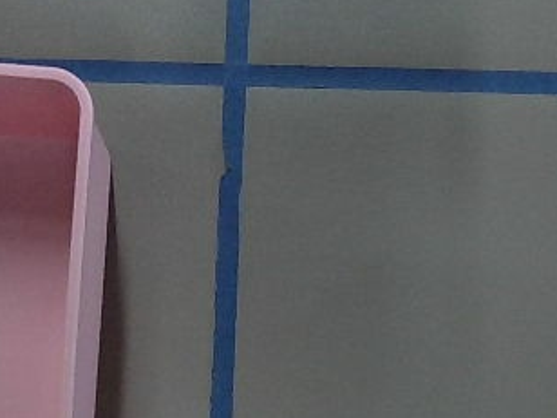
How far apart are point (x=292, y=241) and point (x=364, y=362) in real space, point to point?
0.06 m

Guess how far point (x=362, y=104) is from the lens.
0.39 m

What distance separates point (x=176, y=33) from point (x=286, y=274)?
0.12 m

How far off is point (x=246, y=29) from point (x=416, y=266)?
0.13 m

I'd like the distance from the camera to point (x=416, y=266).
0.38 m

Find out if point (x=292, y=241) is farther than 0.16 m from the camera
yes

